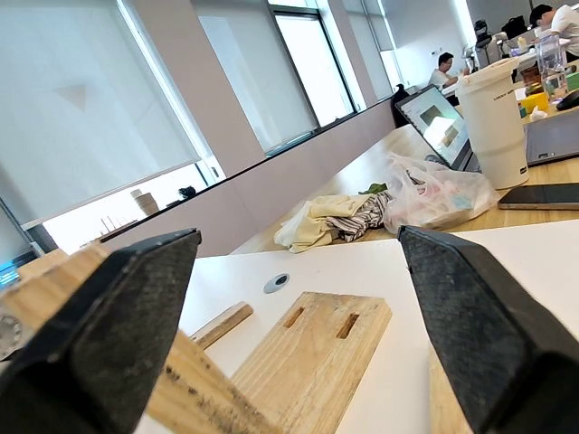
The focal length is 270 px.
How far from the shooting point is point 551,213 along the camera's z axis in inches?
15.58

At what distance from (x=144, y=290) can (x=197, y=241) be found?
0.031 m

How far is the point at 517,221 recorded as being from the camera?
417mm

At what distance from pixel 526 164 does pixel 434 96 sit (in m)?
0.456

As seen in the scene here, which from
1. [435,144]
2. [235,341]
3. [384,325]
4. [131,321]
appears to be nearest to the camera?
[131,321]

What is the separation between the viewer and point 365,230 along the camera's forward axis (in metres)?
0.618

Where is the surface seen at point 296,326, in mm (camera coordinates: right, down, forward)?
(2, 128, 349)

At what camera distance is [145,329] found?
0.223 feet

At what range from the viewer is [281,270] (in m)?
0.605

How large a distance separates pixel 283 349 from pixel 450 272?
0.288 m

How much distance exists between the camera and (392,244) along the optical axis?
489 millimetres

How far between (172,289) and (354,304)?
29.2 centimetres

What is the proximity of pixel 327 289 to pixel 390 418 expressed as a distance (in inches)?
8.93

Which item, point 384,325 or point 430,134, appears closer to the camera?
point 384,325

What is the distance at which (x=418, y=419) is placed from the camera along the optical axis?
220 mm

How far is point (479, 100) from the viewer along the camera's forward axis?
0.466 meters

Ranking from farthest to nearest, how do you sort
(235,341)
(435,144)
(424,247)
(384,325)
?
(435,144), (235,341), (384,325), (424,247)

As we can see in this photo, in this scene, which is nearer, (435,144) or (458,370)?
(458,370)

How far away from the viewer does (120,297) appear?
61mm

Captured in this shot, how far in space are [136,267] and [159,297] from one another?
0.012 metres

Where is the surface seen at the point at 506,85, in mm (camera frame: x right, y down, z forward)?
(348, -232, 449)

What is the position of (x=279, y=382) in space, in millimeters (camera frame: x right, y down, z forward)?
(-16, 159, 280)

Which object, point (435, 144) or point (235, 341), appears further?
point (435, 144)
